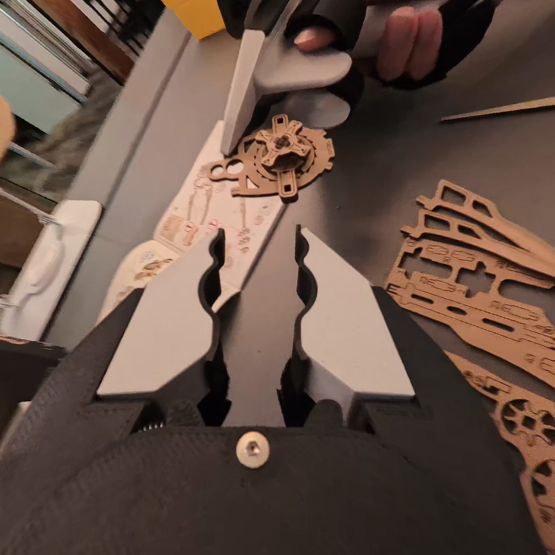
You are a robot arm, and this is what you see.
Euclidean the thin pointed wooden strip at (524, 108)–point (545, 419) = 15.4 centimetres
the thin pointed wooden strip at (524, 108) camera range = 15.4 centimetres
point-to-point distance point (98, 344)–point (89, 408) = 1.8 centimetres
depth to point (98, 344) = 7.4 centimetres
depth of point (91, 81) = 339.4 centimetres
